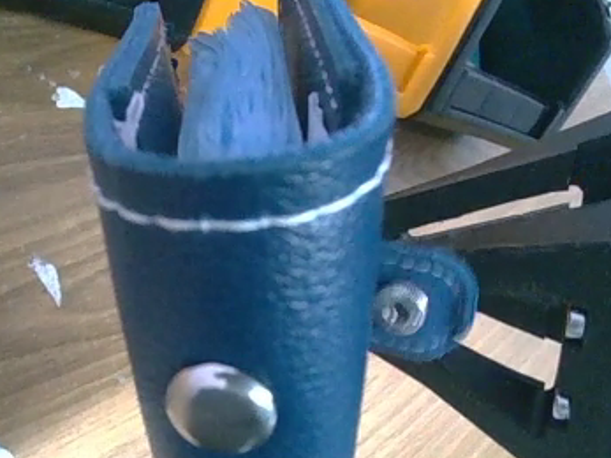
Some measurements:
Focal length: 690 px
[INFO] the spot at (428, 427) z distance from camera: 29.8cm
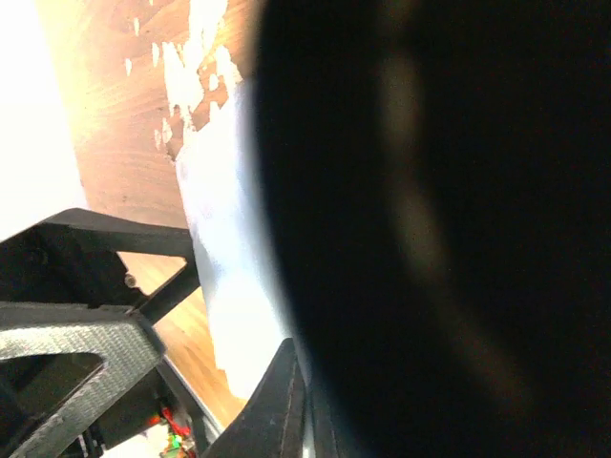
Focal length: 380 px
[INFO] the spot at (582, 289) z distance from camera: 6.2cm
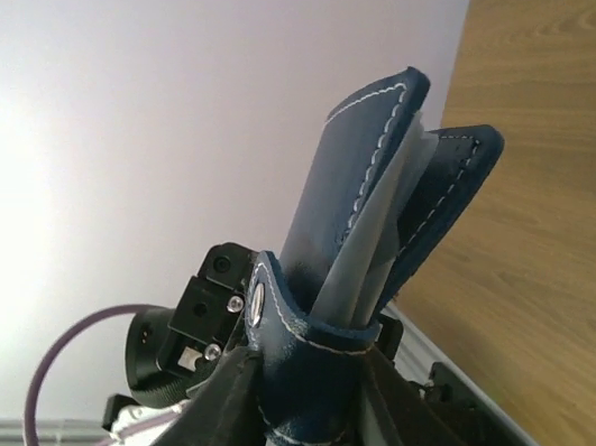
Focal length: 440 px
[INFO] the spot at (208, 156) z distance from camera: 65.9cm
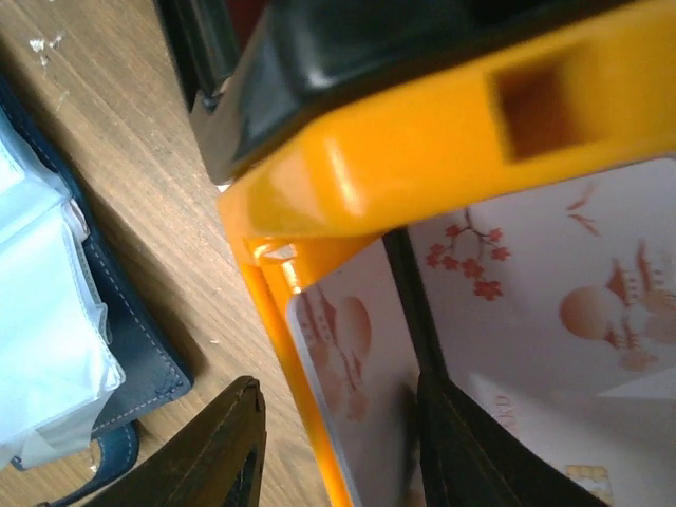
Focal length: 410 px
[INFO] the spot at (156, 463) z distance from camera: 5.8cm
